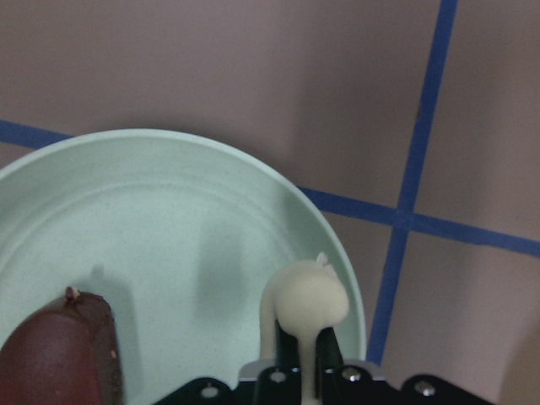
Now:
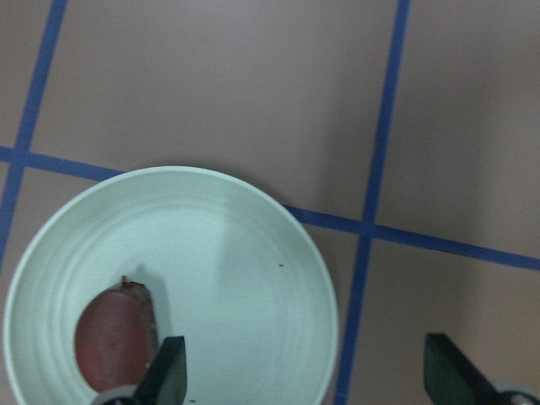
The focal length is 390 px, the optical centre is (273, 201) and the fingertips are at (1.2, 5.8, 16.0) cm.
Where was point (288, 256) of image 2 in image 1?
[301, 255]
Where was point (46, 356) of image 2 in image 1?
out of view
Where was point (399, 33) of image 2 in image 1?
out of view
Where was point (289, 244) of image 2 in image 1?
[305, 240]
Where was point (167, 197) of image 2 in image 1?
[135, 173]
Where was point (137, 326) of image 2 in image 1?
[86, 363]
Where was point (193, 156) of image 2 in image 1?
[173, 116]
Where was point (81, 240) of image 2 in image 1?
[10, 233]
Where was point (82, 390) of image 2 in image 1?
out of view
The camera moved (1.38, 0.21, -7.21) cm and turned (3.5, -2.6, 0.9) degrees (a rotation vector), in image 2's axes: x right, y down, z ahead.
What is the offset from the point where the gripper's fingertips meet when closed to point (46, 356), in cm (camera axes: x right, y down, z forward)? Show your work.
Same point in image 1: out of view, so can't triangulate
Depth ≈ 24.2 cm
Right of the camera = (x - centre x) × depth / focal length = (46 - 273) × 24.2 / 390 = -14.1 cm
Down from the camera = (y - centre y) × depth / focal length = (356 - 201) × 24.2 / 390 = 9.6 cm
From the fingertips = (right, down, depth) - fingertips = (-14.1, 9.6, 24.2) - (1.2, 5.8, 16.0) = (-15.3, 3.8, 8.2) cm
Would the fingertips close on that exact spot? no
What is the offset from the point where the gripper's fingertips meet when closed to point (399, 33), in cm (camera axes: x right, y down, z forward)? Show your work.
Same point in image 1: out of view, so can't triangulate
Depth ≈ 29.3 cm
Right of the camera = (x - centre x) × depth / focal length = (399 - 273) × 29.3 / 390 = 9.5 cm
Down from the camera = (y - centre y) × depth / focal length = (33 - 201) × 29.3 / 390 = -12.6 cm
From the fingertips = (right, down, depth) - fingertips = (9.5, -12.6, 29.3) - (1.2, 5.8, 16.0) = (8.3, -18.4, 13.3) cm
Would the fingertips close on that exact spot? no
